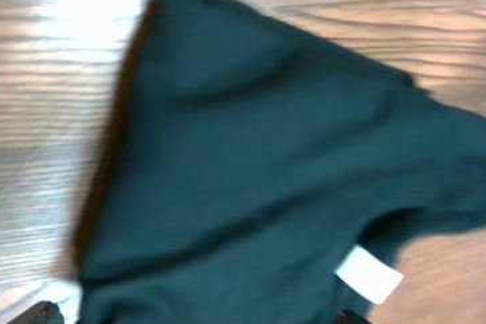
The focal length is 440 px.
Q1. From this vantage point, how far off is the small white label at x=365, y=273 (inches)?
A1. 11.3 inches.

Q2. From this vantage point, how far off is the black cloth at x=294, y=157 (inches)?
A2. 9.6 inches.

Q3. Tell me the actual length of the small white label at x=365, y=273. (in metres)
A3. I'd say 0.039 metres.

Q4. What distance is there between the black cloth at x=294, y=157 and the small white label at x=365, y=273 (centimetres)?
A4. The distance is about 10.3 centimetres.

